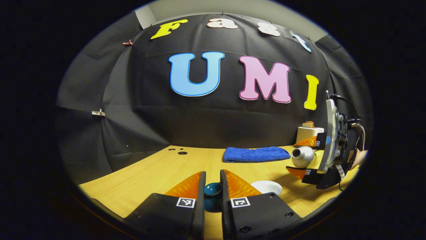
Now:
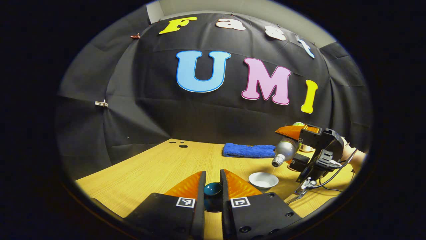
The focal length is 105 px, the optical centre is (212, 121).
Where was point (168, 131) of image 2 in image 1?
[167, 138]
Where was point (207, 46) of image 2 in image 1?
[199, 47]
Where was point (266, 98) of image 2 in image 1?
[266, 97]
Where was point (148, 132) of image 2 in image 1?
[147, 139]
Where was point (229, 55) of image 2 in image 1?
[222, 55]
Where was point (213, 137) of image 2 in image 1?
[213, 142]
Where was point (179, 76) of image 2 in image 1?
[173, 81]
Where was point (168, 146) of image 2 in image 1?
[168, 153]
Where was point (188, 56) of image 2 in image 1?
[181, 59]
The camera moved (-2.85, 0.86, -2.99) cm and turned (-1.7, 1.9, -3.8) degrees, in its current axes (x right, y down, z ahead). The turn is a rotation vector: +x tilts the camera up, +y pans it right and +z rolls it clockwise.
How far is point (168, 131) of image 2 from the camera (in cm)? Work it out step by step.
In image 1: (167, 138)
Lens distortion: small
Without the rotation = (167, 138) rotated by (1.7, -1.9, 3.8) degrees = (162, 132)
Disparity in x = 162 - 168 = -6 px, too small to triangulate
Depth ≈ 67.0 cm
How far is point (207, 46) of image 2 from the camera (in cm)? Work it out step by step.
In image 1: (199, 47)
Lens distortion: too large to triangulate
Depth ≈ 52.4 cm
